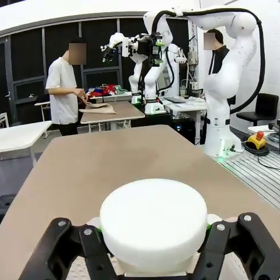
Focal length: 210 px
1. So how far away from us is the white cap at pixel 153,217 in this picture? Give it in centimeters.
Close to 9 cm.
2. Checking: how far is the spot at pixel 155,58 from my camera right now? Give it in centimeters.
Estimated at 71 cm.
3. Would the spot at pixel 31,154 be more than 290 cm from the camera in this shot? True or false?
false
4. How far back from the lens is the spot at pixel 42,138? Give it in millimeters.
It's about 4176 mm away.
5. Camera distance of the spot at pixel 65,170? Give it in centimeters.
Depth: 64 cm.
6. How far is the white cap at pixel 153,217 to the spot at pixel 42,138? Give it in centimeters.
I'd say 459 cm.
